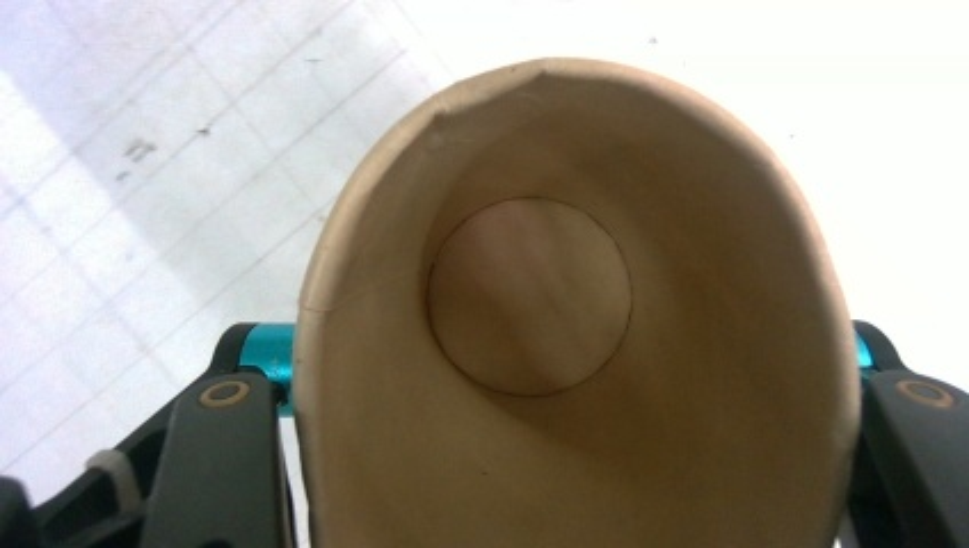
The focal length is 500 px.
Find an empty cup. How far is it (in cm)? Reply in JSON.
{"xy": [572, 343], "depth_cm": 11.6}
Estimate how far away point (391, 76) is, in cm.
13.5
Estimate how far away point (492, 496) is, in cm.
8.5
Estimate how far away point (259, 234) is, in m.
0.143
